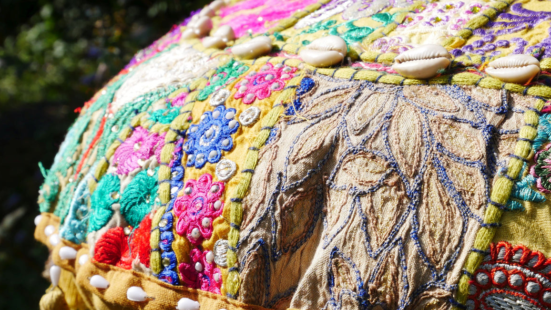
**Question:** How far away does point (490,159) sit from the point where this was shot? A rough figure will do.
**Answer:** 257 millimeters

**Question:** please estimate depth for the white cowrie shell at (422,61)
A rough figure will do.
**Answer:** 270 millimeters

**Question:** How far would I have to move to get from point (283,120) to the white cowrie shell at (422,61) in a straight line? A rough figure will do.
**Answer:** 49 millimeters

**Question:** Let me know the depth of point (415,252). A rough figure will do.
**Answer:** 255 millimeters

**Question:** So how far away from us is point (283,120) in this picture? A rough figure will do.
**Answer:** 279 millimeters

